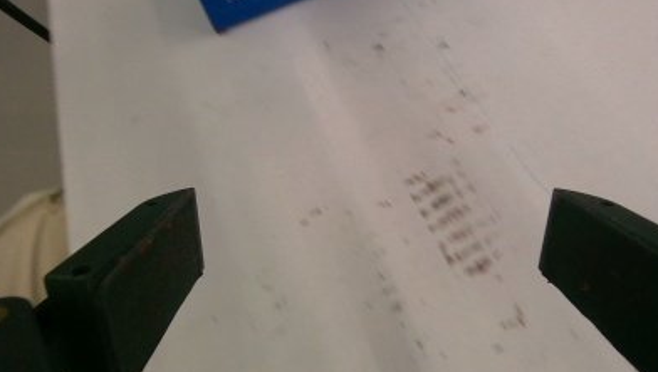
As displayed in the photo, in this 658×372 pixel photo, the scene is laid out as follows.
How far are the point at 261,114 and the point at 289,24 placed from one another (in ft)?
0.30

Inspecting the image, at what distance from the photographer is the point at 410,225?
22.8cm

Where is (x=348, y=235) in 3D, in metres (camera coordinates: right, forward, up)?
(0.012, 0.228, -0.031)

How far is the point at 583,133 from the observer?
24.6 cm

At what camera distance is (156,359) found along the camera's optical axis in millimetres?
207

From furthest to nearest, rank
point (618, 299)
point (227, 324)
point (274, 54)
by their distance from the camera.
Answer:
point (274, 54) > point (227, 324) > point (618, 299)

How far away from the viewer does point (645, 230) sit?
70 millimetres

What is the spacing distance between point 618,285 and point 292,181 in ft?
0.63

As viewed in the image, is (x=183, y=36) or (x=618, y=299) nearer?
(x=618, y=299)

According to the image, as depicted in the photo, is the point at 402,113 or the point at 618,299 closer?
the point at 618,299

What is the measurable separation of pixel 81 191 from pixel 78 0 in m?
0.20

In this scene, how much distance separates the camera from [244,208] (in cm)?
24.0

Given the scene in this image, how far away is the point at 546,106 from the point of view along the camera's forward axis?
0.840 ft

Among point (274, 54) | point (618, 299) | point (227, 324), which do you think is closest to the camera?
point (618, 299)

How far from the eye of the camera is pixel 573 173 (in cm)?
23.5

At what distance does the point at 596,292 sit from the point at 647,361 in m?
0.01

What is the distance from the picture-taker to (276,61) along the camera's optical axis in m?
0.29

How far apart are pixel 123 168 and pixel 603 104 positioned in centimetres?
34.3

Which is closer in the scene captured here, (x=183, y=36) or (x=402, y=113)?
(x=402, y=113)

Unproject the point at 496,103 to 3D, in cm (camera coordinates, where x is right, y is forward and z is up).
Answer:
(12.0, 25.9, 6.0)

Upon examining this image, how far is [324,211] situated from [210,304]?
88 mm

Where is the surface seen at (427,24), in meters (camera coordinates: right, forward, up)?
(0.080, 0.293, 0.132)

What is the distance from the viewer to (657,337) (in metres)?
0.07
